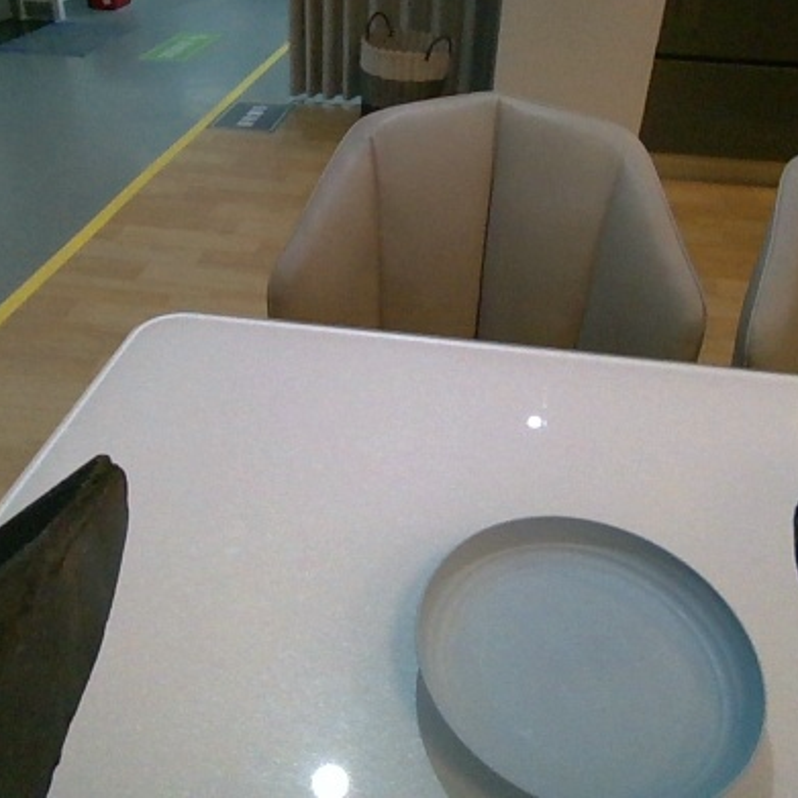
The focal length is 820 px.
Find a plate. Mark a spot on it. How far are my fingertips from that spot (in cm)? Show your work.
Where the fingertips would meet: at (454, 490), depth: about 10.2 cm
Plate: at (584, 660), depth: about 48.7 cm
Forward = object depth - fingertip depth = 48.7 - 10.2 = 38.5 cm
Right of the fingertips: about 11.3 cm
Down from the fingertips: about 18.4 cm
Straight-line distance = sqrt(forward^2 + right^2 + down^2) = sqrt(38.5^2 + 11.3^2 + 18.4^2) = 44.1 cm
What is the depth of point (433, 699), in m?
0.46
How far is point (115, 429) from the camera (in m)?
0.69
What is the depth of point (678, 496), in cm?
62.3
